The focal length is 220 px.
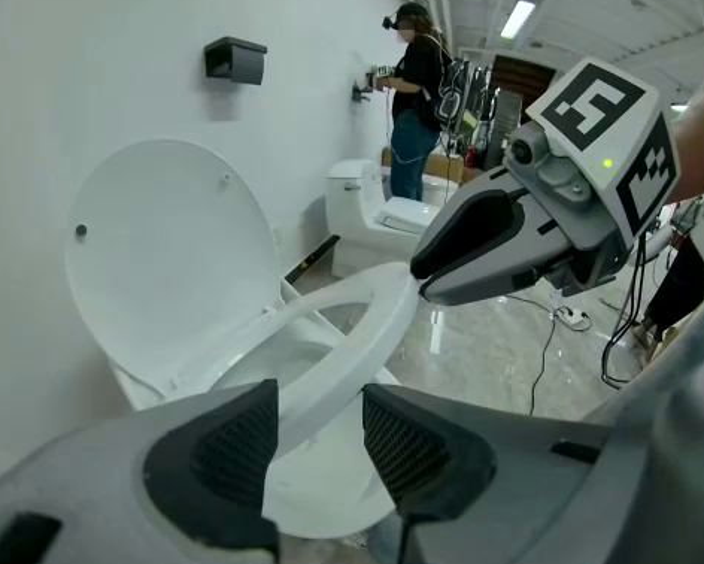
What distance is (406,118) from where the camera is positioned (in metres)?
1.119

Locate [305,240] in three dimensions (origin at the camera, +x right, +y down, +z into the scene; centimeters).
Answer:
(-27.6, -24.5, 129.9)

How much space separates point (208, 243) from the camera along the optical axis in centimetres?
35.1

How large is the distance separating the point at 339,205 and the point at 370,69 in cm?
128.1

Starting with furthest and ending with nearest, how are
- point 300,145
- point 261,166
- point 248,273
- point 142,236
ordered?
point 300,145, point 261,166, point 248,273, point 142,236

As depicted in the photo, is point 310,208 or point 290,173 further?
point 310,208

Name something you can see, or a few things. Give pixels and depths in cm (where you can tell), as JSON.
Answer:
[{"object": "person", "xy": [415, 87], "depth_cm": 99.2}, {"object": "dark box", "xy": [233, 58]}, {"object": "upright lid", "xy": [164, 252], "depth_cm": 28.6}, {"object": "white toilet seat", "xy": [358, 318]}, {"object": "bowl", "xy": [321, 490]}]

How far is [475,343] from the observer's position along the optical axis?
1039mm

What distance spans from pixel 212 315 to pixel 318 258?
1155mm

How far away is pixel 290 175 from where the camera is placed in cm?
97.1

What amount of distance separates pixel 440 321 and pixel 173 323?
113.6 centimetres

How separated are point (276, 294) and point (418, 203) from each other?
3.255 ft

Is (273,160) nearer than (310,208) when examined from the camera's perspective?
Yes

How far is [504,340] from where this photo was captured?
105.5cm

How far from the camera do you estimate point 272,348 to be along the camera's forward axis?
1.436 ft

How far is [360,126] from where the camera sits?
1.485 metres

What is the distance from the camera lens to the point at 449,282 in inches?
5.82

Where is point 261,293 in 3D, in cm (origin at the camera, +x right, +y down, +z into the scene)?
(-19.9, 2.6, 47.2)
